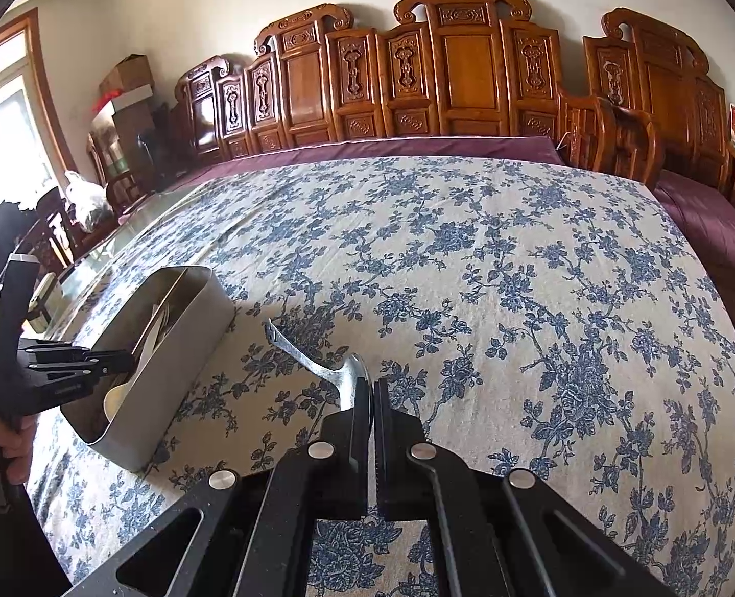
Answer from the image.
Give a pixel on the tray, and its distance along the optical axis in m.
(168,375), 0.22 m

Could you tell me how far apart pixel (424,153) and pixel (544,126) really are? Report lengths in m. Round it.
about 0.49 m

What's the depth of the purple cushion at (423,145) in this frame? Report lengths in m. Round it.
about 0.96 m

Give the pixel coordinates of the flowered tablecloth.
(525,297)

